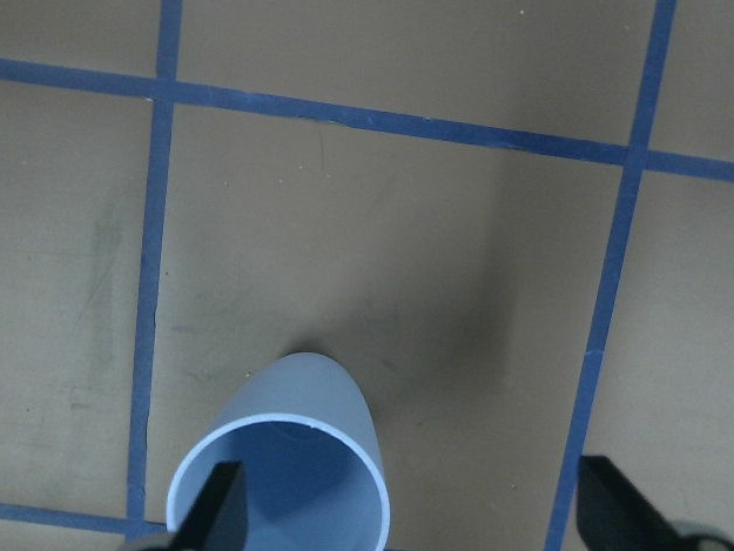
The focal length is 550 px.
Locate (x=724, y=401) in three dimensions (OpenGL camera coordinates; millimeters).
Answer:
(193, -68, -294)

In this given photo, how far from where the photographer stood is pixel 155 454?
0.297 metres

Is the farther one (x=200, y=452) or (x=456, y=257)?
(x=456, y=257)

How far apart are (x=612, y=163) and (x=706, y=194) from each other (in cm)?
5.1

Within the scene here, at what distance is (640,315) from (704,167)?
80 mm

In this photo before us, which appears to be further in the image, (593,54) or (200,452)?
(593,54)

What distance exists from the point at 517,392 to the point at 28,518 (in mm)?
279

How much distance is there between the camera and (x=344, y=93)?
0.863 ft

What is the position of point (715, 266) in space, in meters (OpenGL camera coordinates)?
(0.180, 0.005, -0.280)

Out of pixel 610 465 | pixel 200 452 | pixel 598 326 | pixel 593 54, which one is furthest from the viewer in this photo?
pixel 598 326

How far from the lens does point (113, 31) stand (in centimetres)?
25.7

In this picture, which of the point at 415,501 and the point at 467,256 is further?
the point at 415,501

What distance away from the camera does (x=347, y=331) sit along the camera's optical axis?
285mm

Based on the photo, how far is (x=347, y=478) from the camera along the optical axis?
257mm

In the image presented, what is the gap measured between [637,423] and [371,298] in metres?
0.160

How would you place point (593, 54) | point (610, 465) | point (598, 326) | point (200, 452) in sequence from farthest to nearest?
point (598, 326) > point (593, 54) > point (200, 452) > point (610, 465)

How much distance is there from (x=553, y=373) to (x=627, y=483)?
0.549 feet

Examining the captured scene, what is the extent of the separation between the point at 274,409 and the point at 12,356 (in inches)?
7.21

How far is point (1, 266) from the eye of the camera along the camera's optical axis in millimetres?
278

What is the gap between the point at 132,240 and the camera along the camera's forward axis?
0.275m

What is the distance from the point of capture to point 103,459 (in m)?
0.297

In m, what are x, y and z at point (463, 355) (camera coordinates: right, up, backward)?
(0.051, -0.042, -0.288)

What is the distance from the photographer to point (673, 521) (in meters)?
0.306
